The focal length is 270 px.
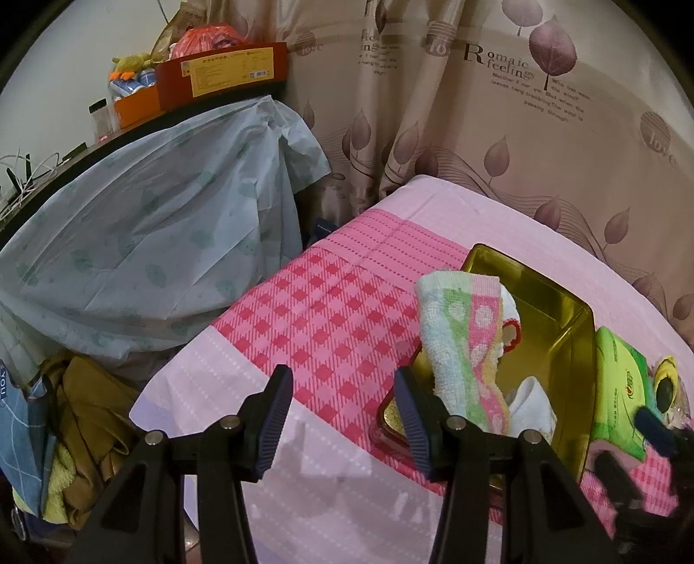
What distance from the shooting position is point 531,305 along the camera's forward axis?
259 mm

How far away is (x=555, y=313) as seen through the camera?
24.0 centimetres

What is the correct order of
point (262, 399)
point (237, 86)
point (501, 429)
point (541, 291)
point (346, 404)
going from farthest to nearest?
point (237, 86)
point (541, 291)
point (346, 404)
point (501, 429)
point (262, 399)

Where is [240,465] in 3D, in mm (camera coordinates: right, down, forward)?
(-29, 49, 62)

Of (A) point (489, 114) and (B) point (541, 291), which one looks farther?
(A) point (489, 114)

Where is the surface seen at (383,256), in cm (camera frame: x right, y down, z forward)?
(4.9, -5.0, 31.1)

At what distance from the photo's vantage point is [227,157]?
52.2 centimetres

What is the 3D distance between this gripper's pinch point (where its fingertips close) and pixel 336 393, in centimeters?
8.2

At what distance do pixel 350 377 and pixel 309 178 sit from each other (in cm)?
67.4

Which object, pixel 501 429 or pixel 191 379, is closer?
pixel 501 429

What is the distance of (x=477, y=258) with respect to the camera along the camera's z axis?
26.6 cm

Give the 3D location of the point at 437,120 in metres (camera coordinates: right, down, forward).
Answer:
(0.189, -0.351, 0.416)

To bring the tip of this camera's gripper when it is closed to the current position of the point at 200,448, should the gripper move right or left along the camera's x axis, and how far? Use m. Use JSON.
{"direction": "left", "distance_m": 0.041}

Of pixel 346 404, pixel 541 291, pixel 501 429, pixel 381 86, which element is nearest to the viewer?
pixel 501 429

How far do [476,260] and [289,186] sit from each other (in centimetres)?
61.0

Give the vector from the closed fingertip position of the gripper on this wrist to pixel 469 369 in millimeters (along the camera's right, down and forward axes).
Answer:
(72, 5, 3)

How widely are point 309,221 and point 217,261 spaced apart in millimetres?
363

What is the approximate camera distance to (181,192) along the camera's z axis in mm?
488

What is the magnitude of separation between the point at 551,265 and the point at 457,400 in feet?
1.134

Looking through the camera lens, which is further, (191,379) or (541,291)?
(541,291)

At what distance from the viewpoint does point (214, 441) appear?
0.214 ft

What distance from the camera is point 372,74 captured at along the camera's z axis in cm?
36.5

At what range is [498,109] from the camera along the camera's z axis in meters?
0.323

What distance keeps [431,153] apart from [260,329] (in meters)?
0.489

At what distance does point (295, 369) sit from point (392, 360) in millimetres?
83

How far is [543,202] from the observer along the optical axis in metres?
0.378

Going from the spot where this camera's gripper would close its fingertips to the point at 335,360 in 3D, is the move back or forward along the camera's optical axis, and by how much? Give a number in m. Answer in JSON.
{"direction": "forward", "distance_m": 0.091}
